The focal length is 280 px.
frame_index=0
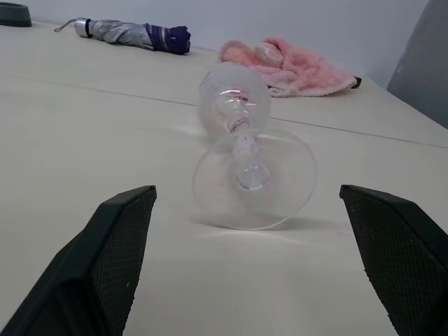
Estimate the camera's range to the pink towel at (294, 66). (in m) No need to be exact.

Around 0.47 meters.

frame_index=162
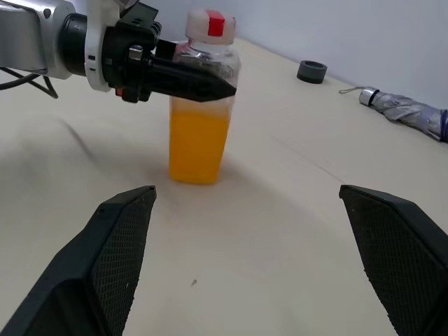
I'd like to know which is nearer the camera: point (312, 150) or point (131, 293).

Point (131, 293).

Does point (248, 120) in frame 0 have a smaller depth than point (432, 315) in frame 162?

No.

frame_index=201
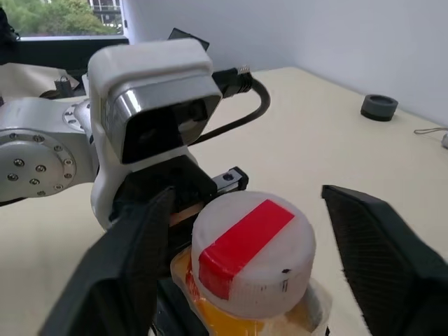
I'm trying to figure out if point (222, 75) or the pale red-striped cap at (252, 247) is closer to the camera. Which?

The pale red-striped cap at (252, 247).

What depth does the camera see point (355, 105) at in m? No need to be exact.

Around 0.62 meters.

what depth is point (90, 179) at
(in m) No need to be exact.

Around 0.21 meters.

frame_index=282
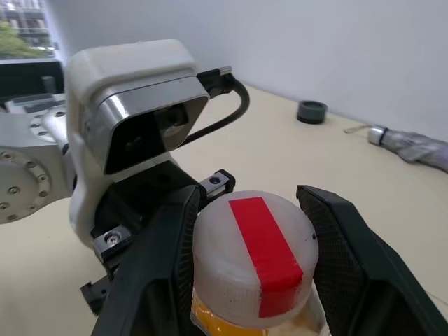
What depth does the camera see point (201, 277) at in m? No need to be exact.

Around 0.08 meters.

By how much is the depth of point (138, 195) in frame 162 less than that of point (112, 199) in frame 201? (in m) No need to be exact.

0.07 meters.

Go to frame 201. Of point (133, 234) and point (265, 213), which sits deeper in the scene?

Point (265, 213).

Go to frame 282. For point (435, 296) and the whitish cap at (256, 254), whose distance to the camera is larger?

Point (435, 296).

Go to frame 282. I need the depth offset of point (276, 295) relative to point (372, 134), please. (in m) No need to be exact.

Around -0.47 meters.

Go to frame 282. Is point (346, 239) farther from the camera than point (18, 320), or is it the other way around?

Point (18, 320).

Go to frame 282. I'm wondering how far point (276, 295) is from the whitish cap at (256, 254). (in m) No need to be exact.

Around 0.01 meters.

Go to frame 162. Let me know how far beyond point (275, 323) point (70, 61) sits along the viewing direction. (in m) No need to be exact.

Around 0.03 meters.

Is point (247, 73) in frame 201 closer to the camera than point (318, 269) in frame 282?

No.

